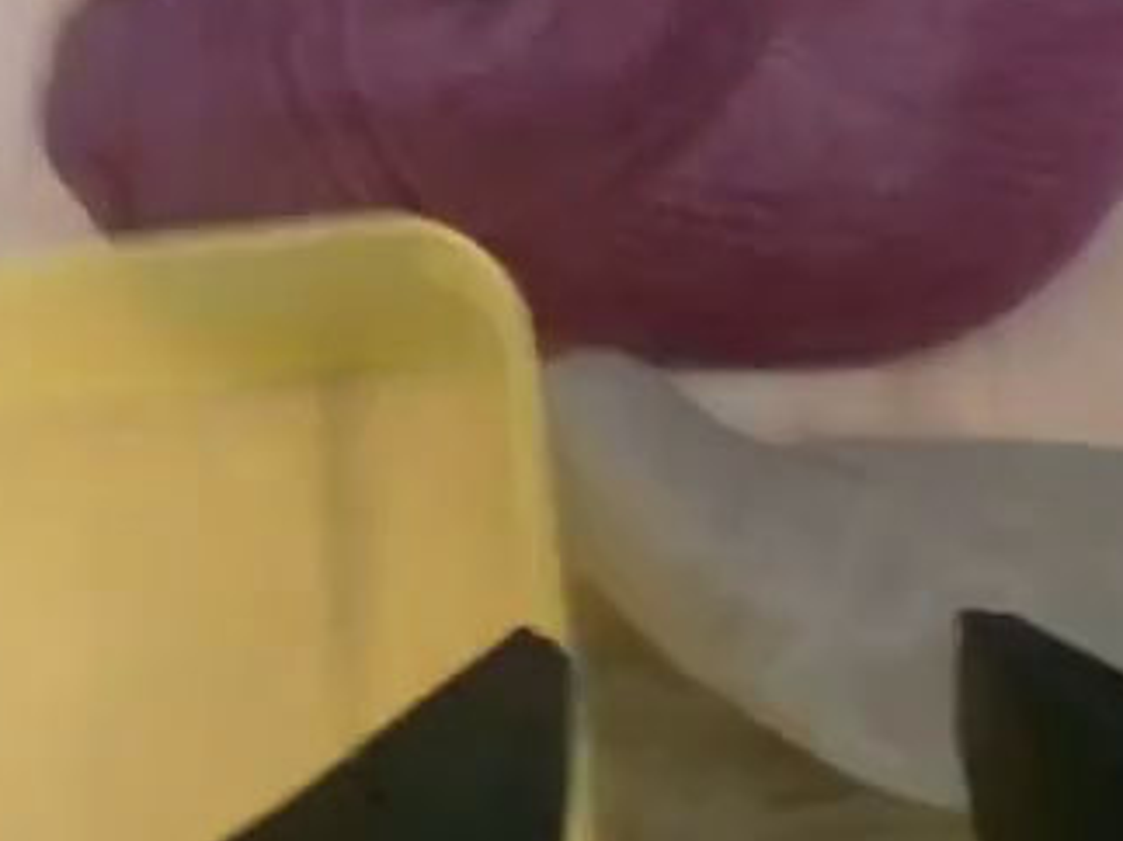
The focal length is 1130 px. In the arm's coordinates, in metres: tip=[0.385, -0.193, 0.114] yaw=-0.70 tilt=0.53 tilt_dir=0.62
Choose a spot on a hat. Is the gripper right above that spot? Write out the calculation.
Hat: pixel (756, 53)
Where the gripper would land: (649, 643)
Error right in the picture ~ 0.017 m
Error up in the picture ~ 0.098 m
Picture right, in the arm's axes = (cos(yaw), sin(yaw)) = (cos(-0.70), sin(-0.70)) = (0.765, -0.644)
Picture up, in the arm's axes = (-sin(yaw), cos(yaw)) = (0.644, 0.765)
Move = error right * picture right + error up * picture up = 0.017 * (0.765, -0.644) + 0.098 * (0.644, 0.765) = (0.076, 0.064) m
Target = tip + move = (0.385, -0.193) + (0.076, 0.064) = (0.461, -0.129) m
Distance to move = sqrt(0.076**2 + 0.064**2) = 0.099 m
Lined up (within 0.02 m)? 0.099 >= 0.02, so no
